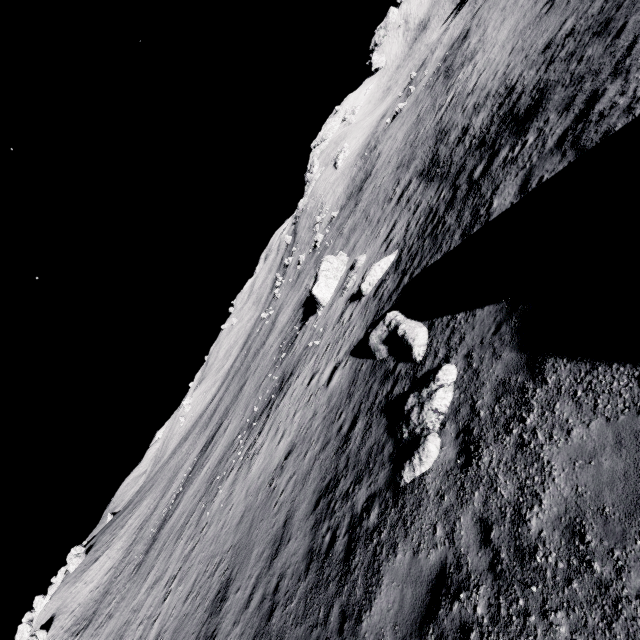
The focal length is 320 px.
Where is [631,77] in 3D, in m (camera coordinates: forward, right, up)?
(7.93, 7.72, 6.01)

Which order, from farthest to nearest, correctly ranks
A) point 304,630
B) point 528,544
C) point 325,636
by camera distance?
point 304,630 → point 325,636 → point 528,544

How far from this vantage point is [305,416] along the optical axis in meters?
17.0

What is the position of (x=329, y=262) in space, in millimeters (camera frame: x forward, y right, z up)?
(29375, 872, 5278)

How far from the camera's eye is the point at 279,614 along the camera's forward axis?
9133mm

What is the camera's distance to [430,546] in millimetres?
5844

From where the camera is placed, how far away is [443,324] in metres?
9.63

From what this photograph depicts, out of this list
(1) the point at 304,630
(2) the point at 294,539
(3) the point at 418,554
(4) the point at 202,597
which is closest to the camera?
(3) the point at 418,554

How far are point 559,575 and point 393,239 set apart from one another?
1909 cm

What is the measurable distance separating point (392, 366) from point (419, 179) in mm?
18456

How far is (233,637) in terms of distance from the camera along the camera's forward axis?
10820mm

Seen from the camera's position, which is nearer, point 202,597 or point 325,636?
point 325,636

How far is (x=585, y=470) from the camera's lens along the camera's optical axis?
4281 millimetres

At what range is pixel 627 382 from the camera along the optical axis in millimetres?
4363

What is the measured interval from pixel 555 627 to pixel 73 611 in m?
69.0

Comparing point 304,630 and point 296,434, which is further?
point 296,434

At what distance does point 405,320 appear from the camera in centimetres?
1172

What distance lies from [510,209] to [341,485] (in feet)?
32.7

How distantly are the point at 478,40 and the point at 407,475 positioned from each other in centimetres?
4466

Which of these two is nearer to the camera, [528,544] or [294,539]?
[528,544]

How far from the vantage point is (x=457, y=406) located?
23.4 ft

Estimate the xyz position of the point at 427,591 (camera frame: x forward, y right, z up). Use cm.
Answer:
(543, 182, -461)

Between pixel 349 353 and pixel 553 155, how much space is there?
11.1 meters
